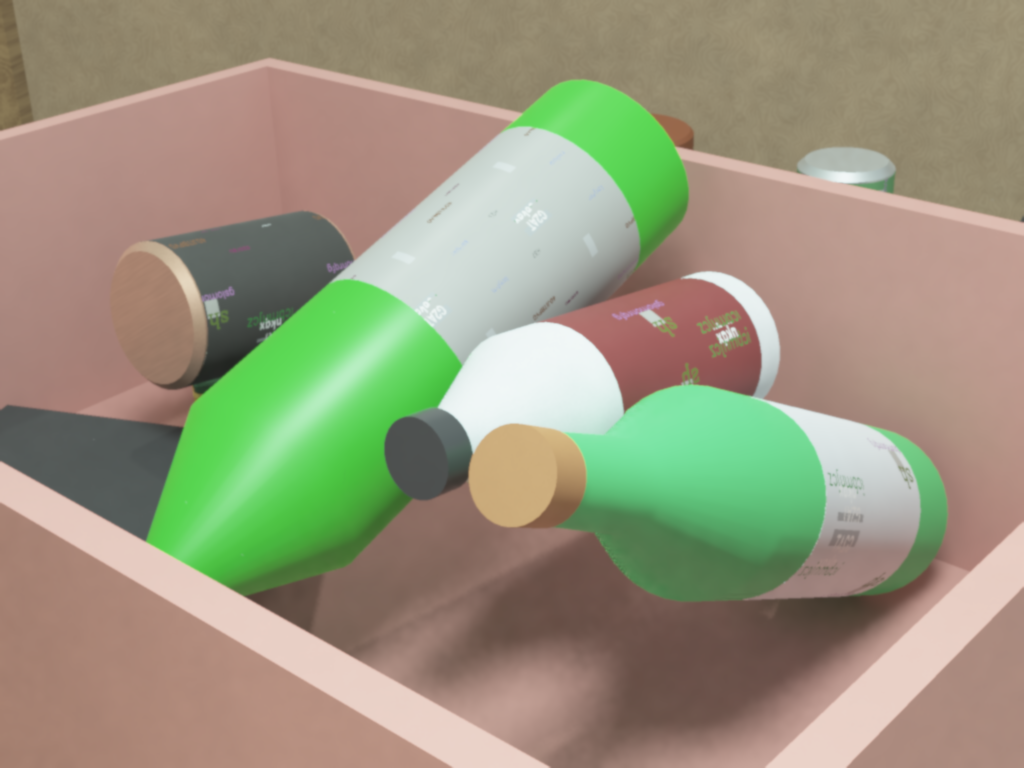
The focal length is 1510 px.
**Am I right that the can at pixel (x=219, y=292) is closer to the camera than the bottle at pixel (x=589, y=372), or not?**
nope

**From this vantage point, how far off is the surface at (x=735, y=676) in meters?**
0.633 m

**Can you tell how far the surface at (x=59, y=324) is from the camera in meters?**
0.846 m

**So how far away from us is the surface at (x=86, y=444) in this picture in meters?**
0.771 m

